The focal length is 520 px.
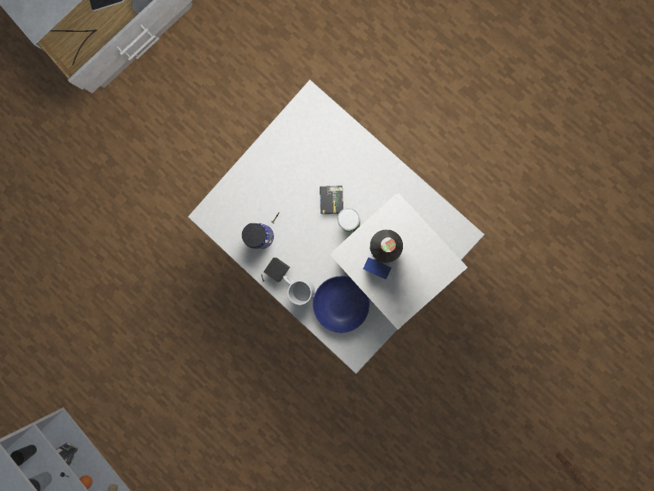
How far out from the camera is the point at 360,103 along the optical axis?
2496 mm

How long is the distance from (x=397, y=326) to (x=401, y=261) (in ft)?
0.56

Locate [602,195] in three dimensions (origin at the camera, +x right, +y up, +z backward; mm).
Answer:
(1275, 229, -2397)

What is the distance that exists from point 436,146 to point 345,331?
122.5 cm

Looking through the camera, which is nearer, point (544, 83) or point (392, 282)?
point (392, 282)

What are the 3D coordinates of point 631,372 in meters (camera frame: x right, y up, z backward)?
(1.396, -0.583, -2.372)

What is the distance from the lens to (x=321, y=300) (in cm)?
163.3

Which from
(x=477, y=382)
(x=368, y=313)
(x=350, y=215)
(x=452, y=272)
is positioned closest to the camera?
(x=452, y=272)

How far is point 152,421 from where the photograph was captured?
255.0cm

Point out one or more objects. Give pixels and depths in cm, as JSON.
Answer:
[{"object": "box", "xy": [331, 199], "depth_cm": 162.1}, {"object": "mug", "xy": [299, 290], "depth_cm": 164.9}, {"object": "can", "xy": [348, 219], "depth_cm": 152.3}, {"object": "bowl", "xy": [340, 304], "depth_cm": 163.8}]

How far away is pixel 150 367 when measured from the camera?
2.56 meters

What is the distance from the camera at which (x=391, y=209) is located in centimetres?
136.4

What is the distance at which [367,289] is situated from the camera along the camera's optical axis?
4.478ft

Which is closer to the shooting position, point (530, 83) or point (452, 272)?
point (452, 272)

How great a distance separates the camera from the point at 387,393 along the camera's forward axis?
2.46 m

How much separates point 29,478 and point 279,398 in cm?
112.5

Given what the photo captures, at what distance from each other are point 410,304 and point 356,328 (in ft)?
0.96

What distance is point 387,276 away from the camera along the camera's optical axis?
1.31 m
